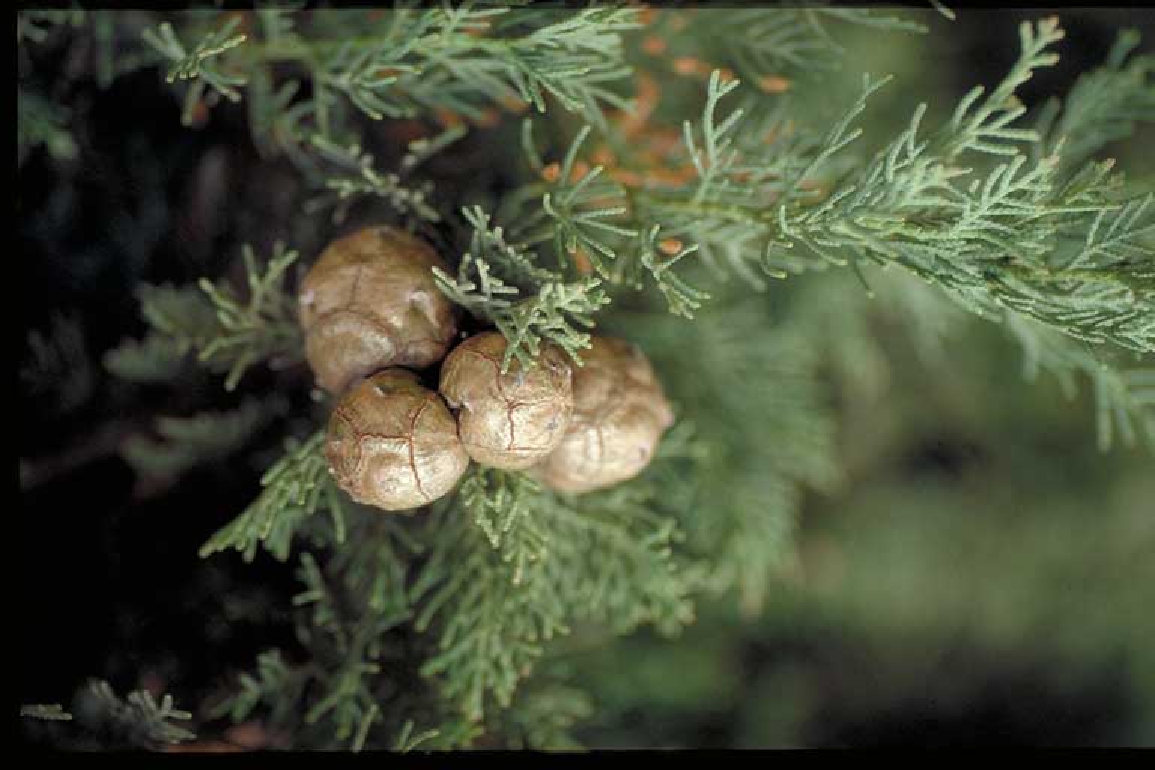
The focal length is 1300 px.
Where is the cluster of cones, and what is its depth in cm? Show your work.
Position in the image: (471, 393)
Edges: (303, 327), (648, 459)
Apparent span = sqrt((648 - 303)^2 + (459 - 327)^2) = 369 px
Real span: about 5.6 cm
Depth = focal length * real span / apparent span = 1300 * 5.6 / 369 = 19.7 cm
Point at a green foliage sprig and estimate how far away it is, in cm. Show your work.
Position in the image: (283, 504)
Edges: (202, 557), (327, 465)
Apparent span = sqrt((327 - 202)^2 + (557 - 465)^2) = 155 px
Real span: about 2.4 cm
Depth = focal length * real span / apparent span = 1300 * 2.4 / 155 = 20.1 cm
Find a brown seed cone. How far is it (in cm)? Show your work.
Position in the image: (373, 307)
Edges: (315, 375), (429, 245)
Apparent span = sqrt((429 - 315)^2 + (375 - 245)^2) = 173 px
Real span: about 2.6 cm
Depth = focal length * real span / apparent span = 1300 * 2.6 / 173 = 19.5 cm
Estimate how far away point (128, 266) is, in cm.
25.3
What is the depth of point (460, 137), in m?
0.249
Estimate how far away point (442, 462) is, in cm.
18.8
